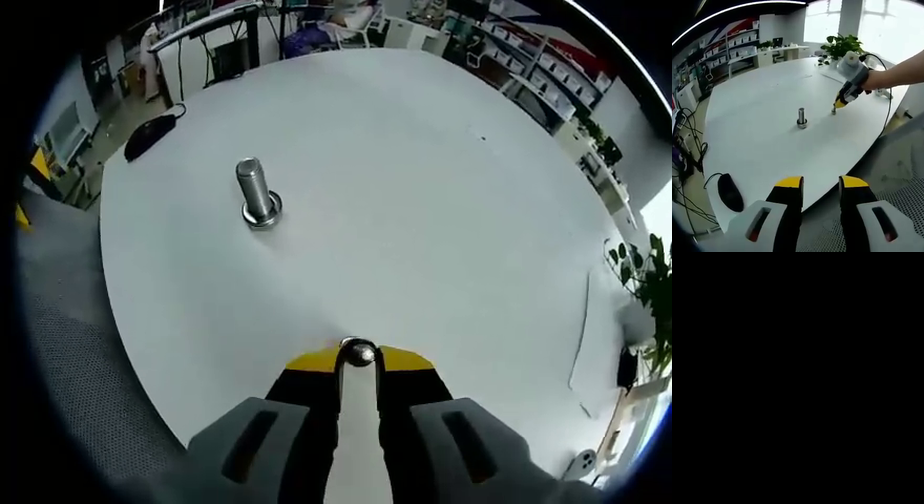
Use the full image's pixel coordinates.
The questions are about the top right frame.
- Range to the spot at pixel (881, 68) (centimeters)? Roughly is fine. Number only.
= 120
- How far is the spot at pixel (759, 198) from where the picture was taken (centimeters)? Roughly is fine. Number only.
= 22
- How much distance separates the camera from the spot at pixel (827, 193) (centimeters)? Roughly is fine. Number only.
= 22
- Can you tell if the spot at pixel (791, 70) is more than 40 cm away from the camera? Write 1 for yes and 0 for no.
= 1
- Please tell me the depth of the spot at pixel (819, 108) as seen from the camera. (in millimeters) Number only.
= 439
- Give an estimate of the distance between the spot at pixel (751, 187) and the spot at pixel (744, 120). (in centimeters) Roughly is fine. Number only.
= 27
